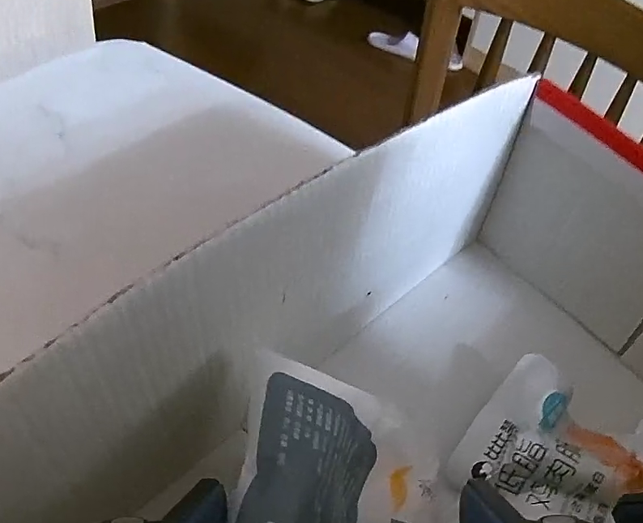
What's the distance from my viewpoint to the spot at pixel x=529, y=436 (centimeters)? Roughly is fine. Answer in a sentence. The range from the camera to the spot at pixel x=529, y=436 is 23 centimeters.
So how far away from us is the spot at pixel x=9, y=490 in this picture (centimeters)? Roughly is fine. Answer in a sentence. The depth of the spot at pixel x=9, y=490 is 14 centimeters.
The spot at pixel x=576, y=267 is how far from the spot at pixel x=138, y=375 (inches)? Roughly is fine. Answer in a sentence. The vector from the spot at pixel x=138, y=375 to the spot at pixel x=576, y=267 has a length of 8 inches.
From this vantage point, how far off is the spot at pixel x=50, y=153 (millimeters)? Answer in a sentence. Looking through the camera, the spot at pixel x=50, y=153 is about 348 millimeters away.
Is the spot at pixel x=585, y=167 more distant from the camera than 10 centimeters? yes
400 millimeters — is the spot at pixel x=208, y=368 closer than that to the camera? yes
